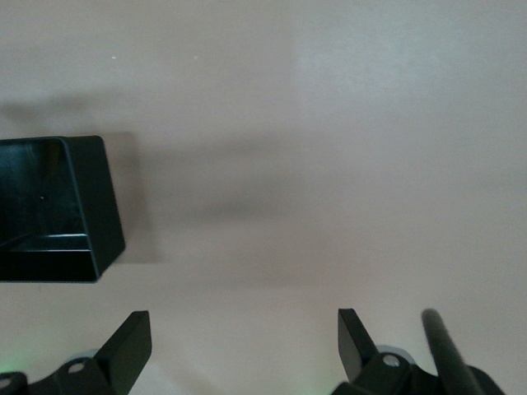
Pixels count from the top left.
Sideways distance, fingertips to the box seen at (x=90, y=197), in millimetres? 263 mm to the left.
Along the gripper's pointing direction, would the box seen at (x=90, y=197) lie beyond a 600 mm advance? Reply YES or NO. NO
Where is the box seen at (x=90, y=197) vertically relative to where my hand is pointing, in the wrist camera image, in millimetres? It's 21 mm up.
